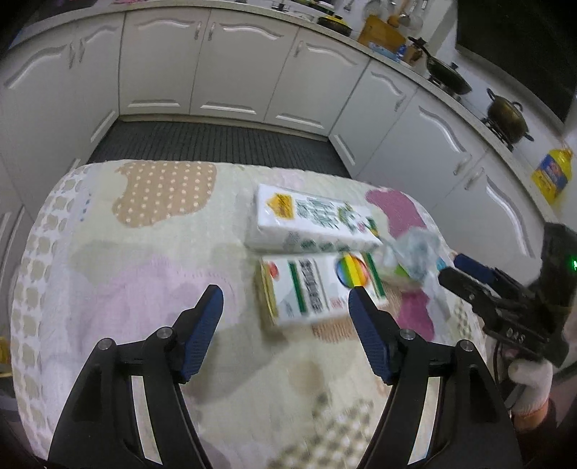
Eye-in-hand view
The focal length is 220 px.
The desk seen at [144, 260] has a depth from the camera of 15.1 cm.
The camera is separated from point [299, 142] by 133.5 cm.
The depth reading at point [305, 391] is 13.5 cm.
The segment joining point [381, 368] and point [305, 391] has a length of 9.7 cm.
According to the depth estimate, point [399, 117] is 83.9 cm from the camera.
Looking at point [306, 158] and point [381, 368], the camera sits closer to point [381, 368].
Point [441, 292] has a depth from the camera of 24.7 cm.
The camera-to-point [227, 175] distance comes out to 23.2 cm.
